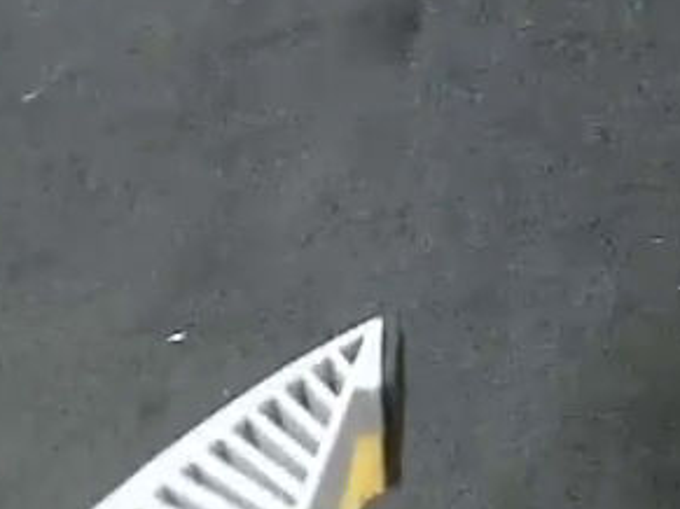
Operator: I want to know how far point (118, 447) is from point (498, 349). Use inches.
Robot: They're about 2.8 inches apart.
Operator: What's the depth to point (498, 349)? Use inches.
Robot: 7.4 inches, roughly.
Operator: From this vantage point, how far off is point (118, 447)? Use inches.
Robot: Roughly 7.8 inches from the viewpoint.
